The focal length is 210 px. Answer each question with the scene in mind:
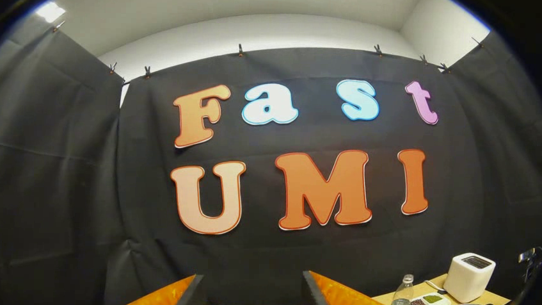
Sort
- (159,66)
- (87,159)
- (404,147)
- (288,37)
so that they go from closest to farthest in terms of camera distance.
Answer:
(87,159)
(404,147)
(159,66)
(288,37)

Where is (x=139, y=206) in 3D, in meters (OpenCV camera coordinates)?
(-0.548, 0.239, 0.699)

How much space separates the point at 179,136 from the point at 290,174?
0.482 m

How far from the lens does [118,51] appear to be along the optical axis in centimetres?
154.9

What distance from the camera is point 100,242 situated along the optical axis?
18.71 inches

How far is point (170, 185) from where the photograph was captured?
2.414 feet

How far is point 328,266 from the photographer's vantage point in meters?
0.616

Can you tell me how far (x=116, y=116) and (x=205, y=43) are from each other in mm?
1133

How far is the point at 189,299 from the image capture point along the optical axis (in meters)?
0.085

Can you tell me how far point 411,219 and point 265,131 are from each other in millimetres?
723

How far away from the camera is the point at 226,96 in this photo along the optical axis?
2.747 feet

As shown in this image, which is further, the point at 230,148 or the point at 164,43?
the point at 164,43

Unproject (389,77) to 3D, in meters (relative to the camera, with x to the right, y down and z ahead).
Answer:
(0.597, -0.451, 0.846)

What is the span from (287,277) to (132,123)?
1023 millimetres

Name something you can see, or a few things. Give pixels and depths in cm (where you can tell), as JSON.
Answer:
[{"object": "grain dish", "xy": [431, 301]}, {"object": "bottle", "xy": [402, 292], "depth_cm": 32.5}, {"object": "toaster", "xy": [470, 277]}]

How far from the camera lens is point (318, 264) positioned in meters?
0.620

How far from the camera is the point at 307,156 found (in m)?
0.726

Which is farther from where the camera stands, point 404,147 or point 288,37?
point 288,37
